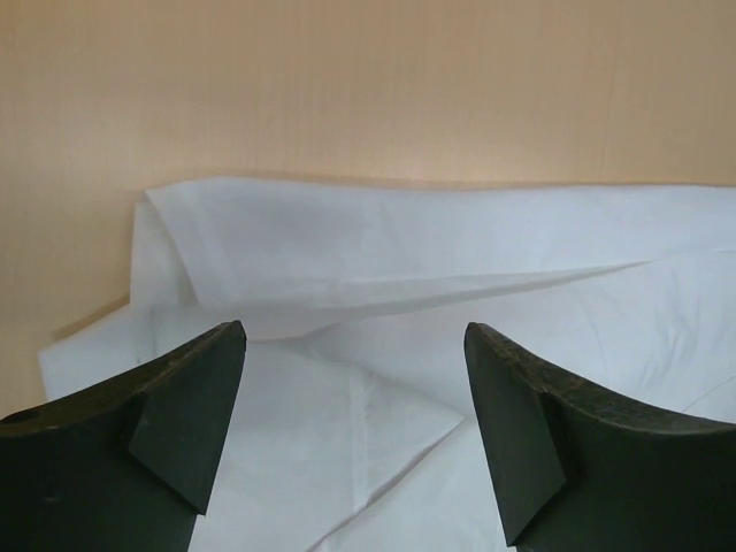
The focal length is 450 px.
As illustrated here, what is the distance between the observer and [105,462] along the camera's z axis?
0.245 feet

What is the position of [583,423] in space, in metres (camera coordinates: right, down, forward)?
(0.033, 0.022, 0.070)

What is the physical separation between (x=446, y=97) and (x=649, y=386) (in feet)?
0.772

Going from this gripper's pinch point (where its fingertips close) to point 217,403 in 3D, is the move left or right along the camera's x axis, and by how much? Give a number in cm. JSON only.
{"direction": "left", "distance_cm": 3.8}

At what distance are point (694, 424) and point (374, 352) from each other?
0.179 meters

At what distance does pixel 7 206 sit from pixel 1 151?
0.022 m

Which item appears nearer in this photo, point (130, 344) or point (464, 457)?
point (130, 344)

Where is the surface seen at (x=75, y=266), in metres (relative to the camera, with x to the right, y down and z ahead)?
(-0.129, -0.007, 0.195)

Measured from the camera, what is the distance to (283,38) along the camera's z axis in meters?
0.206

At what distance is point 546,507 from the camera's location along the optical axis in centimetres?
8.5

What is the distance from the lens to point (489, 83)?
241mm

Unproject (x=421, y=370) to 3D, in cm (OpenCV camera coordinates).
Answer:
(2.7, 4.8, 24.6)

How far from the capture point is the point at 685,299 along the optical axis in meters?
0.301

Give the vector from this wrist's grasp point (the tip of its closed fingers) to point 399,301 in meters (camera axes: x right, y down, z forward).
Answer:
(0.021, -0.006, 0.088)

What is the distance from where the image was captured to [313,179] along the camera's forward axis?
0.723 ft

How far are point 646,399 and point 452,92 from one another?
241mm

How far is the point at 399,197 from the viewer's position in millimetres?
232

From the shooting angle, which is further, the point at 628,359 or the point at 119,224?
the point at 628,359

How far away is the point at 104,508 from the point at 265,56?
0.633ft

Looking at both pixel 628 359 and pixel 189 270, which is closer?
pixel 189 270

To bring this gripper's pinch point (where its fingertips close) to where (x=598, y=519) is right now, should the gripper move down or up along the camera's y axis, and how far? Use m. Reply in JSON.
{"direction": "down", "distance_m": 0.020}

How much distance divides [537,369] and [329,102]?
0.552 feet

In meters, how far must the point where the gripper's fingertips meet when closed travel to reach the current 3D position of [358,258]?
0.084

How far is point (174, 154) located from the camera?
20.0cm

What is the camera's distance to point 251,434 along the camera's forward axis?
225 mm
